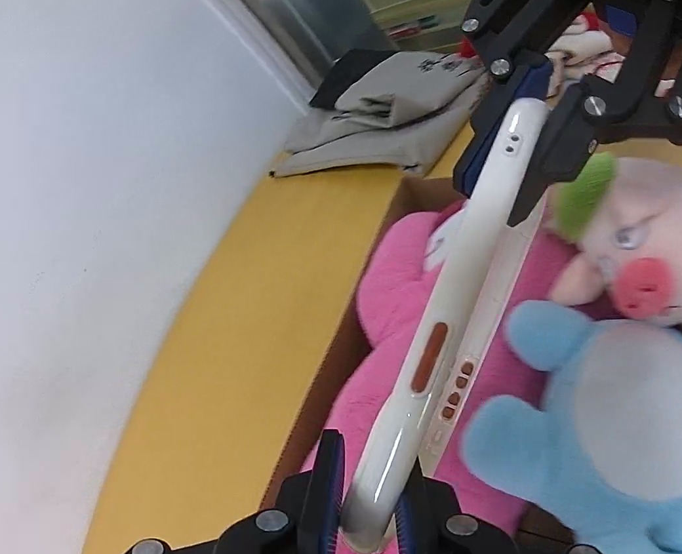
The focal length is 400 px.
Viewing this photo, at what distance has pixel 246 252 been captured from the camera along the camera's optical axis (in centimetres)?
65.0

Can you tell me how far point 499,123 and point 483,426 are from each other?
0.442 feet

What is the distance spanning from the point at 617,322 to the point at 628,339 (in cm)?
2.1

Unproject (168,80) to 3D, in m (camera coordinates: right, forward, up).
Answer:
(-0.315, 0.628, 0.368)

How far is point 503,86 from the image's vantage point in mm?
115

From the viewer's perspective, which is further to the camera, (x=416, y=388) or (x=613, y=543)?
(x=613, y=543)

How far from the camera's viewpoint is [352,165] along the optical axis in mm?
624

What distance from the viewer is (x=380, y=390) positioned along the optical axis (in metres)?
0.236

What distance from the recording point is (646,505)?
0.385 ft

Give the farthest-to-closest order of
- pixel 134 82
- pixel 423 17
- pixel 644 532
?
pixel 423 17
pixel 134 82
pixel 644 532

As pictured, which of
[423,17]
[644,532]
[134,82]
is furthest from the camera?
[423,17]

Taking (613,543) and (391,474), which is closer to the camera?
(391,474)

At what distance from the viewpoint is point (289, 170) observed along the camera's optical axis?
70.4 cm

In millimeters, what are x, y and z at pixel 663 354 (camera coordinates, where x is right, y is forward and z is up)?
(160, 150, -32)

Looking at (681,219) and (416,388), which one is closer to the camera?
(416,388)

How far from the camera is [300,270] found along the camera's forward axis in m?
0.541

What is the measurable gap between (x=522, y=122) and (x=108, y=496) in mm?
729

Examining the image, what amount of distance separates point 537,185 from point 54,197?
2.108 ft

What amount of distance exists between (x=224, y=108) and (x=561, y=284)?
2.338 ft

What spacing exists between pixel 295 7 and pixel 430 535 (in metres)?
0.981

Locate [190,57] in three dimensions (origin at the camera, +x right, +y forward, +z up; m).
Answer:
(-0.290, 0.655, 0.431)

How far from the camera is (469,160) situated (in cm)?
12.1

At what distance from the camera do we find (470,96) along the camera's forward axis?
0.550 metres
